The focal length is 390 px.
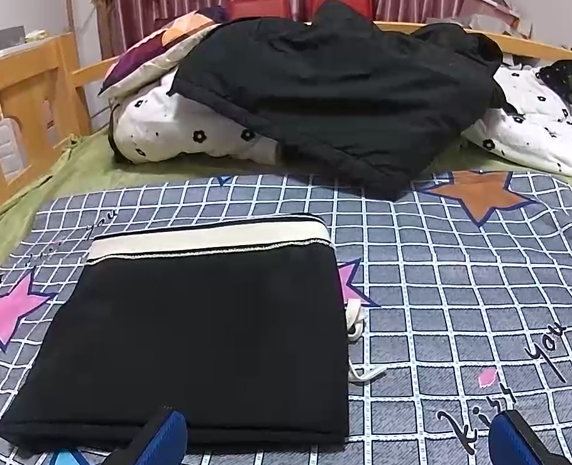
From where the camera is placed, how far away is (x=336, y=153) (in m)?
0.59

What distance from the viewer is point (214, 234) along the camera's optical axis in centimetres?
43.5

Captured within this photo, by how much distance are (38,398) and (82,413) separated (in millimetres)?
65

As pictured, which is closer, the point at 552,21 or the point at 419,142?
the point at 419,142

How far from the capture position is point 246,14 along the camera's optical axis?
2051mm

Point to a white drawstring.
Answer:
(354,310)

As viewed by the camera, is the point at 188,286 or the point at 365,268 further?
the point at 365,268

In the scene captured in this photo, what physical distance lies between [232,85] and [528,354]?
1.949 feet

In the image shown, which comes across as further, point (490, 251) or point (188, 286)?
point (490, 251)

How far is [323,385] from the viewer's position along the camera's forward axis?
0.28m

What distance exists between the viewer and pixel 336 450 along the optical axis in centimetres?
26.1

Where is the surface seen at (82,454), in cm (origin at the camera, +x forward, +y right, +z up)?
(26.8, -18.9, -18.2)

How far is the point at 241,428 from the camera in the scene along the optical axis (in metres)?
0.26

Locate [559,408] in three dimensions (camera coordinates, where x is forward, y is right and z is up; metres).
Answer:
(0.250, 0.239, -0.146)

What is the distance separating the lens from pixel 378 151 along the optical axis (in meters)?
0.58

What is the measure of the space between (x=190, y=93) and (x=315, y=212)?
1.060ft

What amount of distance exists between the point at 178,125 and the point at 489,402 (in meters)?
0.69

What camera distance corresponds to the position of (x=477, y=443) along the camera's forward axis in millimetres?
243
